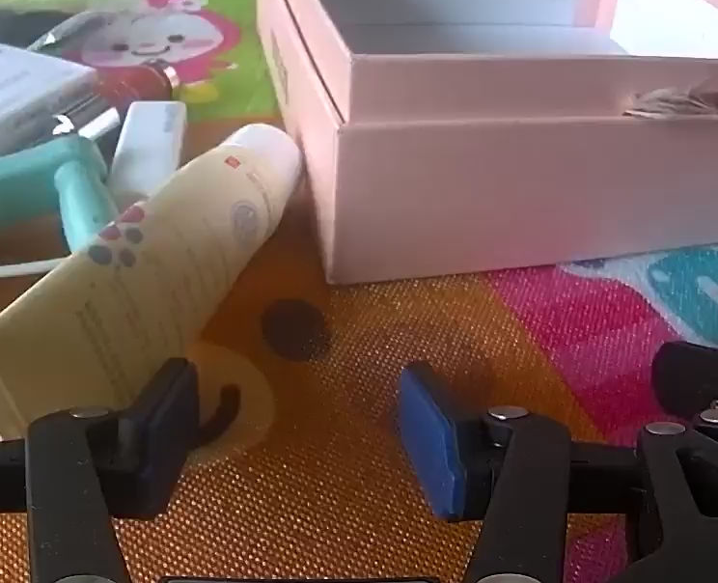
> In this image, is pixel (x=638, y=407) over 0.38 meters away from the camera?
No.
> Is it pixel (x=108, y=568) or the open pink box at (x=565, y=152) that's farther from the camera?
The open pink box at (x=565, y=152).
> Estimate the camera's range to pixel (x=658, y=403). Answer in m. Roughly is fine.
Approx. 0.18 meters.
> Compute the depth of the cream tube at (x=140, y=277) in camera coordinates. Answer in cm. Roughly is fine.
Approx. 15 centimeters.
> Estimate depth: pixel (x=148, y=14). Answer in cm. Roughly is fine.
Approx. 36 centimeters.
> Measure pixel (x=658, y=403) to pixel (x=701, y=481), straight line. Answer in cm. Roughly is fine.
Approx. 10 centimeters.
